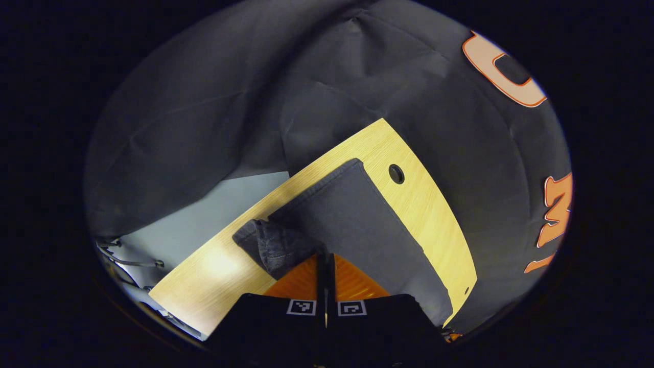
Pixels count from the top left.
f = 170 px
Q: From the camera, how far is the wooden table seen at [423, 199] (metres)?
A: approximately 0.408 metres
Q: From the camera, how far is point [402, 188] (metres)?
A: approximately 0.378 metres
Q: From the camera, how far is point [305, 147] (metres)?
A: approximately 0.737 metres
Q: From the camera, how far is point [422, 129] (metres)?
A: approximately 0.423 metres
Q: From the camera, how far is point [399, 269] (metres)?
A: approximately 0.290 metres
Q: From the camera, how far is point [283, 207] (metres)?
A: approximately 0.238 metres
